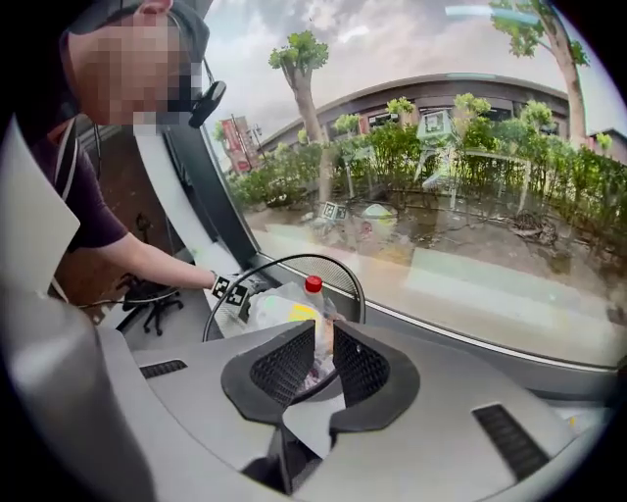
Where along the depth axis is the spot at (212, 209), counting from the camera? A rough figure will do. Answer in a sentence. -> The spot at (212, 209) sits 59cm from the camera.
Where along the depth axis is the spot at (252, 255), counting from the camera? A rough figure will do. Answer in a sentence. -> The spot at (252, 255) sits 79cm from the camera.
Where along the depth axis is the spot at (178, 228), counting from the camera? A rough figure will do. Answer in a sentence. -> The spot at (178, 228) sits 110cm from the camera.
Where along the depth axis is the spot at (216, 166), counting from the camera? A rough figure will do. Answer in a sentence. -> The spot at (216, 166) sits 55cm from the camera.
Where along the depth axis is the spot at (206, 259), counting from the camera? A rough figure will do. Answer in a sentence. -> The spot at (206, 259) sits 109cm from the camera.
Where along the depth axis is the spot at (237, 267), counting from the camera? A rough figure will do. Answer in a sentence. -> The spot at (237, 267) sits 85cm from the camera.
